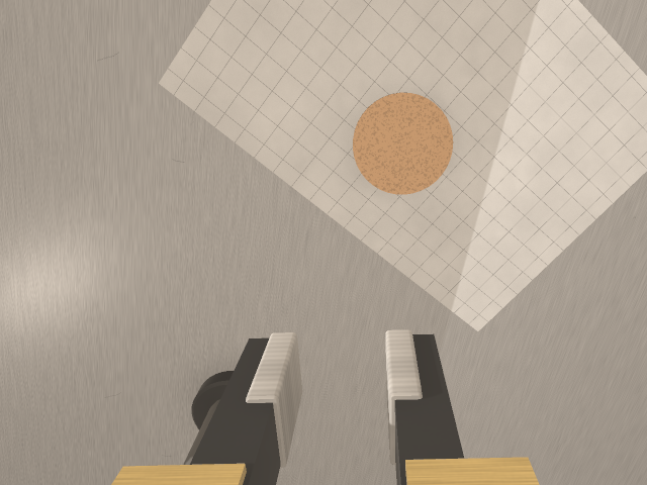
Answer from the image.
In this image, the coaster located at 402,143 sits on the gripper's right.
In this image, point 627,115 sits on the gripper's right.
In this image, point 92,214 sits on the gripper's left.
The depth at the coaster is 15.8 inches.
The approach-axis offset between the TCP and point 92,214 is 11.8 inches.
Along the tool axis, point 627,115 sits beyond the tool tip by 12.0 inches.
